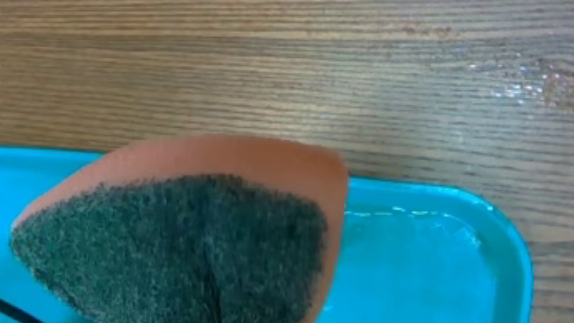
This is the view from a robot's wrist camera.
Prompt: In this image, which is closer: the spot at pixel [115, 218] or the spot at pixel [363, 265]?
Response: The spot at pixel [115, 218]

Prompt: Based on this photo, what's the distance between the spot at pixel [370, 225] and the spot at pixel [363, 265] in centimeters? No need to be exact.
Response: 2 centimetres

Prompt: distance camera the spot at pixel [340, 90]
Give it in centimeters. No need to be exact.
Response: 32 centimetres

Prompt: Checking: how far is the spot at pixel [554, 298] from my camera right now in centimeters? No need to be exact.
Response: 30 centimetres

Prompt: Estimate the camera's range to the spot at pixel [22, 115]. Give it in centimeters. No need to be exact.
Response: 36 centimetres

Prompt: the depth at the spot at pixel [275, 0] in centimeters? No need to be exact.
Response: 33 centimetres

